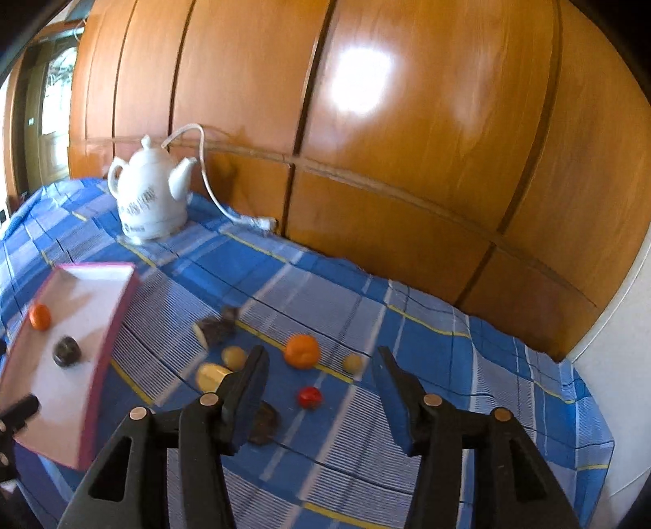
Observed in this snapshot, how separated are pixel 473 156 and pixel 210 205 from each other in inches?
21.85

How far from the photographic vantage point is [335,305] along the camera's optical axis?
380mm

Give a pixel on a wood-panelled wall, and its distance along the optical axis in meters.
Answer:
(407, 163), 0.353 meters

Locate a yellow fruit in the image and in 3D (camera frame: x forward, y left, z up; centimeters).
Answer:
(212, 374), at (22.7, 11.0, -9.2)

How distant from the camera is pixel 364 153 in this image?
0.37 metres

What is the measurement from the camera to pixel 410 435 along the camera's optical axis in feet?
0.21

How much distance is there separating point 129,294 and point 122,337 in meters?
0.07

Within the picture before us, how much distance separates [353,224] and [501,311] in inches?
13.91

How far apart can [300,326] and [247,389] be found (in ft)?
0.83

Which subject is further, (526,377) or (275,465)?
(526,377)

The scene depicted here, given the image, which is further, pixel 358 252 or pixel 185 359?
pixel 358 252

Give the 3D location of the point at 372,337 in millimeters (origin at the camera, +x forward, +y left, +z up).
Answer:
(345, -74, -75)

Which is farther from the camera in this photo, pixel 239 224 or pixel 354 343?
pixel 239 224

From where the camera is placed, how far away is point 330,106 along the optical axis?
1.118 feet

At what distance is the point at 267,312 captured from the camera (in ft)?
1.11

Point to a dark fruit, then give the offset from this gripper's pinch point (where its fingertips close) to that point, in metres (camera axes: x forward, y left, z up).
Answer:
[265,423], offset (0.076, 0.053, -0.095)

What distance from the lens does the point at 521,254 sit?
34.6 cm

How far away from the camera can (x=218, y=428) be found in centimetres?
6.4

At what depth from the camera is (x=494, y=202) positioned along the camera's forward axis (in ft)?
1.07

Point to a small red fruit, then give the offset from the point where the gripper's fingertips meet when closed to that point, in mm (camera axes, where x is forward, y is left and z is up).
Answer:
[309,397], offset (111, 12, -80)

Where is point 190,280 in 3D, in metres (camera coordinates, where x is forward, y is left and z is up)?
(0.345, 0.197, 0.006)
